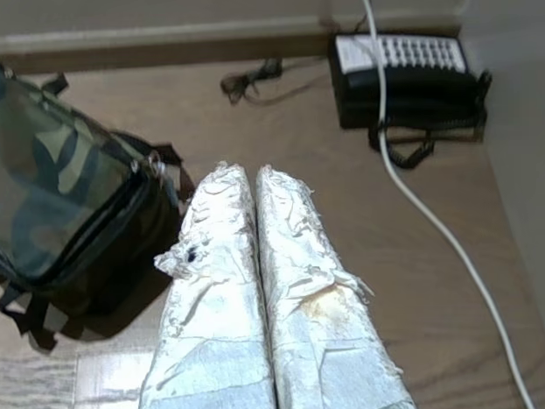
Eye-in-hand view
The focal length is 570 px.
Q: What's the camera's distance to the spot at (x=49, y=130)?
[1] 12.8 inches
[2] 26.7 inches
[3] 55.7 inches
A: [2] 26.7 inches
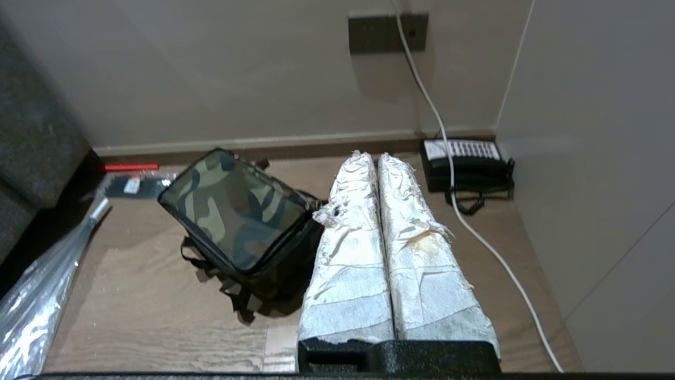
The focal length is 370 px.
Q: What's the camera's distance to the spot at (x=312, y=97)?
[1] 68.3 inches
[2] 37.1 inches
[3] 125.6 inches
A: [2] 37.1 inches
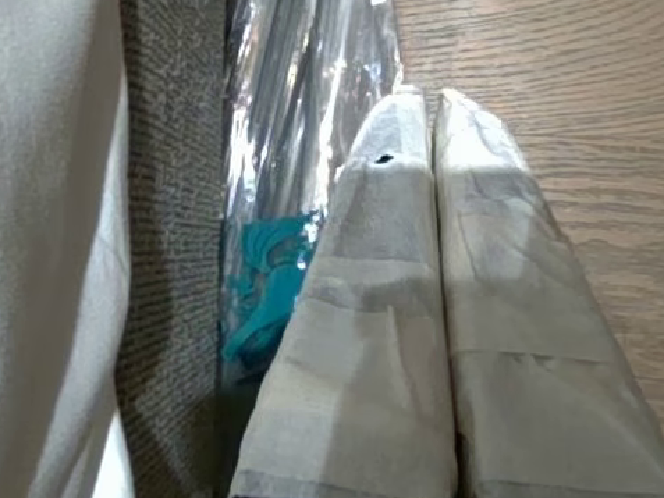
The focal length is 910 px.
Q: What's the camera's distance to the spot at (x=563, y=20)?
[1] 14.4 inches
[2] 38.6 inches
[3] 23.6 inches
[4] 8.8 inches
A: [3] 23.6 inches
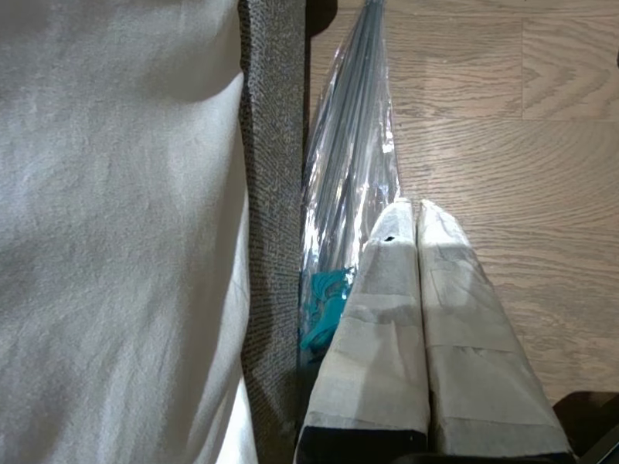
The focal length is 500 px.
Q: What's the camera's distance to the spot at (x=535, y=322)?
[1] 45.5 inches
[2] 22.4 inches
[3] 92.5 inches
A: [2] 22.4 inches
